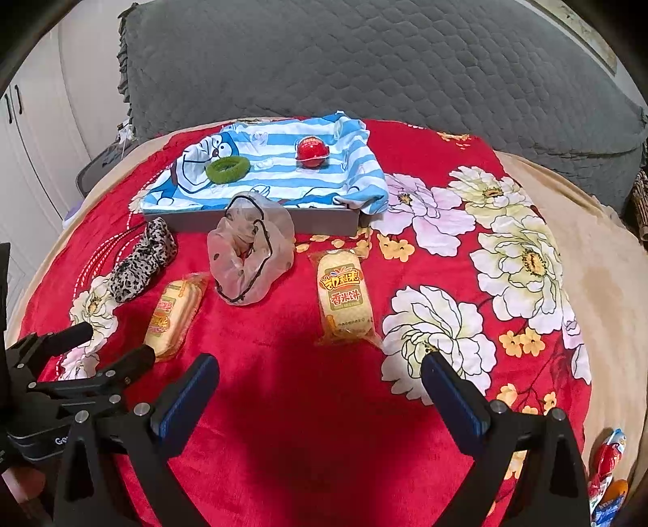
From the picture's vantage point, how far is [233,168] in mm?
340

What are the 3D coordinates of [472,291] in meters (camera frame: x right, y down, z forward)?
(0.144, 0.008, 0.209)

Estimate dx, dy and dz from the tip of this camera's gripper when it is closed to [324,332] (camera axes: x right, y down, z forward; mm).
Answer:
(1, 2, 65)

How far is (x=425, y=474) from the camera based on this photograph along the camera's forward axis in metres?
0.126

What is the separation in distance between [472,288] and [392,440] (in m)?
0.157

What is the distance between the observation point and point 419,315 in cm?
19.9

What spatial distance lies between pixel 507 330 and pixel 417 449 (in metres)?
0.133

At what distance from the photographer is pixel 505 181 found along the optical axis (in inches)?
12.10

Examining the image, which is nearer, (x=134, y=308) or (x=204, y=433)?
(x=204, y=433)

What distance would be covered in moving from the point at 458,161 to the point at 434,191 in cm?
12.4

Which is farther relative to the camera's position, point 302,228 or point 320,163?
point 320,163

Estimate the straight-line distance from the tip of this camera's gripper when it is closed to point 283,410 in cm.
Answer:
7.7

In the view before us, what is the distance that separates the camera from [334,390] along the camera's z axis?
0.176m

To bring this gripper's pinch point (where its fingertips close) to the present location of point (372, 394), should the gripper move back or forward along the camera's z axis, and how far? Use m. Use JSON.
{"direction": "forward", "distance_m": 0.041}

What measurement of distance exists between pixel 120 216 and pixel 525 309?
0.578 m

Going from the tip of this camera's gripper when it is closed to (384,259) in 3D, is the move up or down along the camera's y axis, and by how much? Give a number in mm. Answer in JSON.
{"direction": "up", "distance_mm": 59}

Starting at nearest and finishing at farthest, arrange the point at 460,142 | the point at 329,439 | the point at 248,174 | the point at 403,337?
1. the point at 329,439
2. the point at 403,337
3. the point at 248,174
4. the point at 460,142

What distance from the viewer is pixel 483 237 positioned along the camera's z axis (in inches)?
9.78

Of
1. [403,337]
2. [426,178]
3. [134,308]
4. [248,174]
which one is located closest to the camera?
[403,337]

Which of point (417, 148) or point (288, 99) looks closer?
point (417, 148)

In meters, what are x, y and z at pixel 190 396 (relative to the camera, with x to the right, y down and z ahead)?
(-0.050, 0.043, 0.078)

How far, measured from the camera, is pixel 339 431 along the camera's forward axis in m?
0.156

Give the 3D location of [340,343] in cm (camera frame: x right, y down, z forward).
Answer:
(1.5, 4.8, 19.4)

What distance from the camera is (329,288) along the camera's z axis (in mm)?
204

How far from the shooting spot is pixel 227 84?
1.619 feet

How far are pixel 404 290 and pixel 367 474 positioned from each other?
0.157 m

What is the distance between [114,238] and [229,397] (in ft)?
1.012
